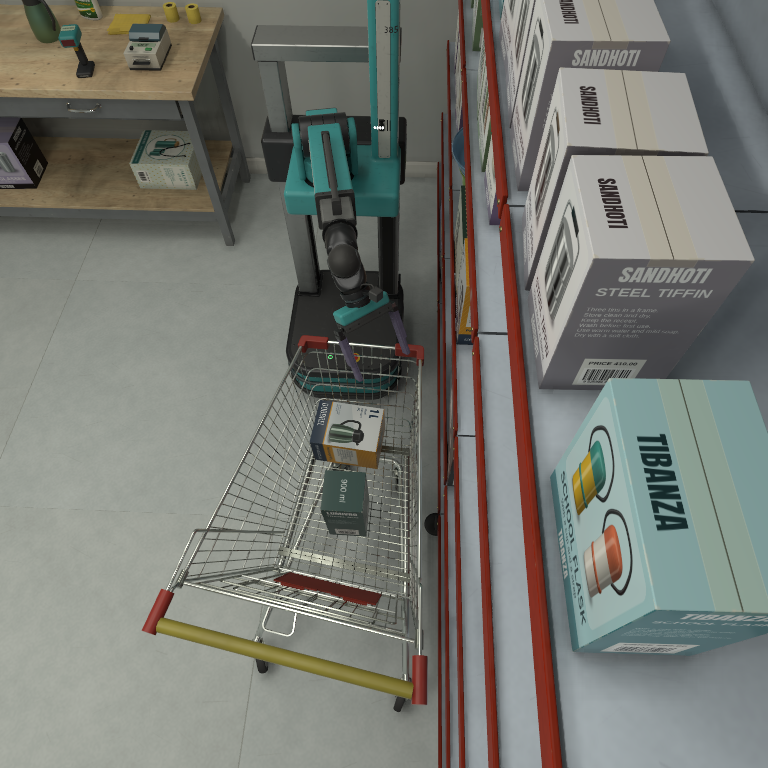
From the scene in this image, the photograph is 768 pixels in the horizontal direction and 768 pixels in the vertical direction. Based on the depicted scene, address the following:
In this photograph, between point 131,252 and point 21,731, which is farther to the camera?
point 131,252

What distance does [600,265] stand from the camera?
0.56m

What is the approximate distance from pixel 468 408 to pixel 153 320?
1842 mm

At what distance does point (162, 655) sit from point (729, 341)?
2.06 metres

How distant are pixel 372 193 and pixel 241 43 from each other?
160.2cm

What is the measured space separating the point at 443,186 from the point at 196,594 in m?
2.01

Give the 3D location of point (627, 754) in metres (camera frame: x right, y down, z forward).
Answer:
(0.227, 0.345, 0.546)

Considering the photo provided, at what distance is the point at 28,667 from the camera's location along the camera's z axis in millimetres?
2053

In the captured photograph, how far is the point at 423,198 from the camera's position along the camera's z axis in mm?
3286

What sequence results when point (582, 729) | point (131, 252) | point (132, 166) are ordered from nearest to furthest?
point (582, 729) → point (132, 166) → point (131, 252)

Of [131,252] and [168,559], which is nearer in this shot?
[168,559]

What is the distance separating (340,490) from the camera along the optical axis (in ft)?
5.35

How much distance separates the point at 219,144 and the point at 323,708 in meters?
2.75

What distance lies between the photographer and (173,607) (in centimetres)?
215.4

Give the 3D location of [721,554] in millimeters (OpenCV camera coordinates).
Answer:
(244, 123, 424)

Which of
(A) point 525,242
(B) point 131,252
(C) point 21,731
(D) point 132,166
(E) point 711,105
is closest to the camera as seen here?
(A) point 525,242

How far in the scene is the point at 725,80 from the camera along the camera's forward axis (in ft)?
3.62

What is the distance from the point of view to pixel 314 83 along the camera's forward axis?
293.9cm

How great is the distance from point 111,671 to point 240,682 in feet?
1.50

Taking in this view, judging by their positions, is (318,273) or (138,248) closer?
(318,273)

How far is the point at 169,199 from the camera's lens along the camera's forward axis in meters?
2.94

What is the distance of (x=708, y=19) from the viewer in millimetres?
1219

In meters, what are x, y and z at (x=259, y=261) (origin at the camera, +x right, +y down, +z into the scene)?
(-0.648, -0.637, 3.048)
